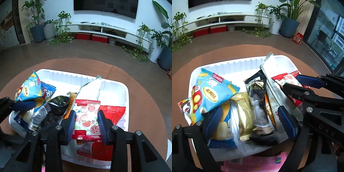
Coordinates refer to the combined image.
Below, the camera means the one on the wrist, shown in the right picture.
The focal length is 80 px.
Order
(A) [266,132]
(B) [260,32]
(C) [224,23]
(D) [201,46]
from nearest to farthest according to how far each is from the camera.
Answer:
(A) [266,132] < (D) [201,46] < (C) [224,23] < (B) [260,32]

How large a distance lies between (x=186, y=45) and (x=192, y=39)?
28.8 cm

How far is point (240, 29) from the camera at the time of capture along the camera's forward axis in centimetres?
159.0

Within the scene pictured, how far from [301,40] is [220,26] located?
1996 mm

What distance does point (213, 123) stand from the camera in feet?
0.232

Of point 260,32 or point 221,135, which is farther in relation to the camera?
point 260,32

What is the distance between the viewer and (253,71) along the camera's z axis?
8.84 inches

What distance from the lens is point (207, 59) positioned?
0.225 m

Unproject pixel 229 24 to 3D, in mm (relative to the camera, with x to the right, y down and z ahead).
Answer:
(-591, -1384, 1373)

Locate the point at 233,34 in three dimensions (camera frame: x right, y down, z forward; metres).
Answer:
(-0.466, -1.022, 1.351)

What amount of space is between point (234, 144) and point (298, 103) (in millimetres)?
125

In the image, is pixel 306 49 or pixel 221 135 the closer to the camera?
pixel 221 135

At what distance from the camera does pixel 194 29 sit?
38.91 inches

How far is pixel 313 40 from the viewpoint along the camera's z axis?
1828 mm

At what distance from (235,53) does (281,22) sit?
6.670 feet

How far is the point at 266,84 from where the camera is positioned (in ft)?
0.529

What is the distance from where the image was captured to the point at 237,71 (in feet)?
0.701

